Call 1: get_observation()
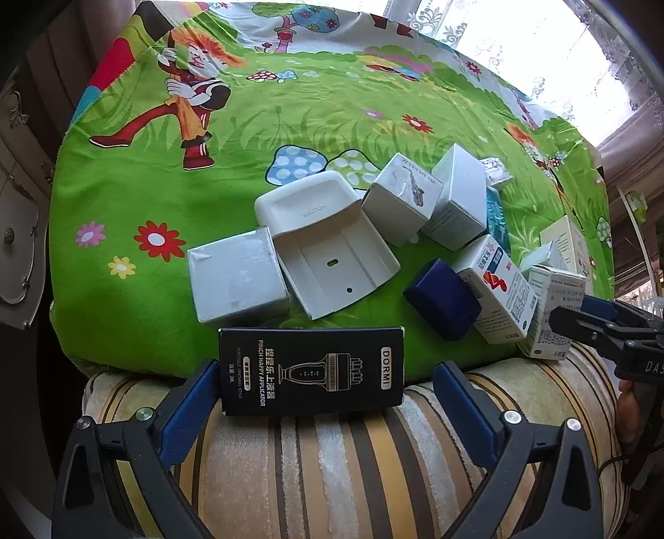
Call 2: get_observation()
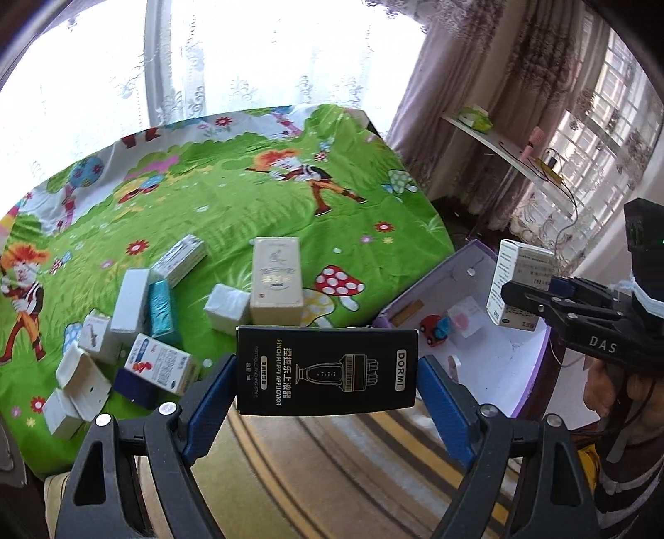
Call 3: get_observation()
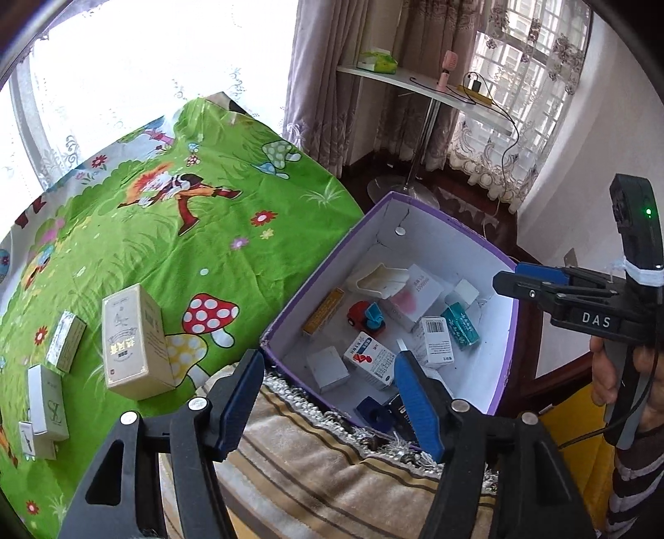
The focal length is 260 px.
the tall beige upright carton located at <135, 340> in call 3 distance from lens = 16.8 centimetres
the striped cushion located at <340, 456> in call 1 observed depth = 9.2 centimetres
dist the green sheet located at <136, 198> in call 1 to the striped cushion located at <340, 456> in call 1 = 19.3 centimetres
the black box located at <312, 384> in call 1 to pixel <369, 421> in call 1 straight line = 3.6 centimetres
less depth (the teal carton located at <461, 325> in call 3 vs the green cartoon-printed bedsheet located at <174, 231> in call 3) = the green cartoon-printed bedsheet
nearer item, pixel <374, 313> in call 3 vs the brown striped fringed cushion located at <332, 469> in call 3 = the brown striped fringed cushion located at <332, 469> in call 3
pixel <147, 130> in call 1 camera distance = 14.8 centimetres
